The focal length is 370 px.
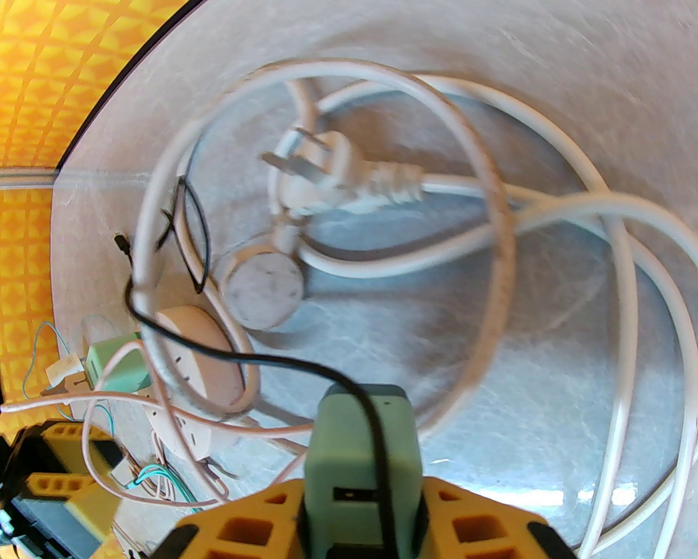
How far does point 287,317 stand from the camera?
16.5cm

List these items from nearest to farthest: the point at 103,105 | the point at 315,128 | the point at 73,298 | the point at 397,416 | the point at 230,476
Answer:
the point at 397,416 → the point at 315,128 → the point at 230,476 → the point at 103,105 → the point at 73,298

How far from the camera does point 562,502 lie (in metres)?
0.110

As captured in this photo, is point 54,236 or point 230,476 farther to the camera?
point 54,236

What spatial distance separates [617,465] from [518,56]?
0.164 m

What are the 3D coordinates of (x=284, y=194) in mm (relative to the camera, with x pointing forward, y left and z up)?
(140, 25, 34)

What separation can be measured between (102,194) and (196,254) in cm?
22.0

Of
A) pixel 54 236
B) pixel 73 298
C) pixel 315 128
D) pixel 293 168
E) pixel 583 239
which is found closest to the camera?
pixel 583 239

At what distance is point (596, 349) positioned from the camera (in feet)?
0.349

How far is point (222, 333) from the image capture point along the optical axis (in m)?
0.207

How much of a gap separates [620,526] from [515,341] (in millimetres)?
99

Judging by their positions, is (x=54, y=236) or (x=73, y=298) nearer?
(x=73, y=298)

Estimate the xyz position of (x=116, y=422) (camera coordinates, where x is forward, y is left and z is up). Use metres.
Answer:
(0.348, 0.283, -0.167)

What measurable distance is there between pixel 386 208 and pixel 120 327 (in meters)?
0.293

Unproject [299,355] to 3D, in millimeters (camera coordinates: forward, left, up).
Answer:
(178, 24, -37)

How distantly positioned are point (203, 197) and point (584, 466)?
0.248m

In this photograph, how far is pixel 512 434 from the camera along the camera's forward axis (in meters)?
0.124

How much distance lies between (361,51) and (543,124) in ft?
0.308

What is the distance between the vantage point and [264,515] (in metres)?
0.065

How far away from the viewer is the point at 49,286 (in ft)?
1.809

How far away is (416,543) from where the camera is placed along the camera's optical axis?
2.70 inches

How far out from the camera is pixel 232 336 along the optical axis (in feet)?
0.664

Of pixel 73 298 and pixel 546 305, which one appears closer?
pixel 546 305
